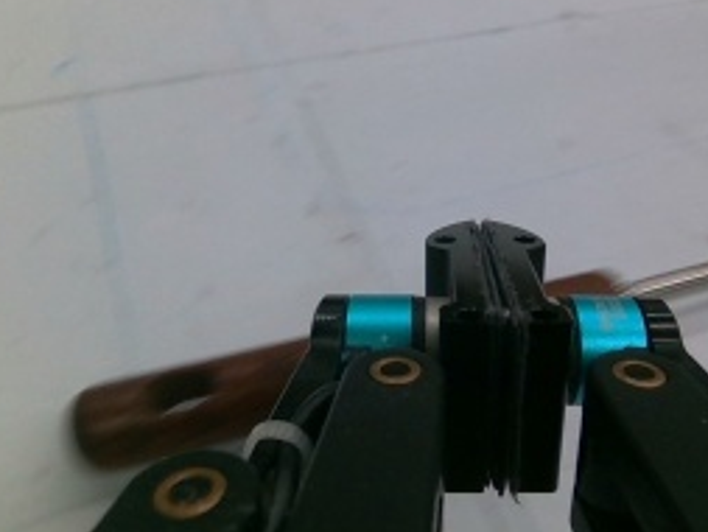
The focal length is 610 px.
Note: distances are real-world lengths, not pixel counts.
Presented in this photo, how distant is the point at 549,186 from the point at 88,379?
5.42 inches

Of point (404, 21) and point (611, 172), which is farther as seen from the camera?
point (404, 21)

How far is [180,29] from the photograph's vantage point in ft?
0.730

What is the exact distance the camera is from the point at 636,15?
246 millimetres

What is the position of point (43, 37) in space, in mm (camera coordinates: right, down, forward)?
(-106, -79, 216)

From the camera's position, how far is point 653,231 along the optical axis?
17.6 centimetres

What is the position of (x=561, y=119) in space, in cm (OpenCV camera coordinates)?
(7.3, -5.2, 20.4)

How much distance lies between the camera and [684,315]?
159 millimetres

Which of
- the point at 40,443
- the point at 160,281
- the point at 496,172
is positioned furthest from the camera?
the point at 496,172

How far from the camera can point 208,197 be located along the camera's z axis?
0.177 m

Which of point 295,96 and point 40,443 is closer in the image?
point 40,443

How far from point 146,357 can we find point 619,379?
114 mm

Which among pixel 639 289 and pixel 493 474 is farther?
pixel 639 289

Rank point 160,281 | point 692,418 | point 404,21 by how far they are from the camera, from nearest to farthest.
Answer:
point 692,418 → point 160,281 → point 404,21

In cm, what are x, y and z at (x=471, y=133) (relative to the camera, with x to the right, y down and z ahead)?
(3.9, -4.4, 19.8)

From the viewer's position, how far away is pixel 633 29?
240 mm

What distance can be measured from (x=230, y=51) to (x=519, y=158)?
0.353ft

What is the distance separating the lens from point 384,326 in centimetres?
7.9

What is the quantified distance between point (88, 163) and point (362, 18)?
0.379ft

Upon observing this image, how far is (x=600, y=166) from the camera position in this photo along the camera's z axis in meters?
0.192

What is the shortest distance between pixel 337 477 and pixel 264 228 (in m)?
0.123

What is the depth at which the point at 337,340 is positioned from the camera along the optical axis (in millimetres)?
80

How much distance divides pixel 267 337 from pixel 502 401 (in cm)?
8.8
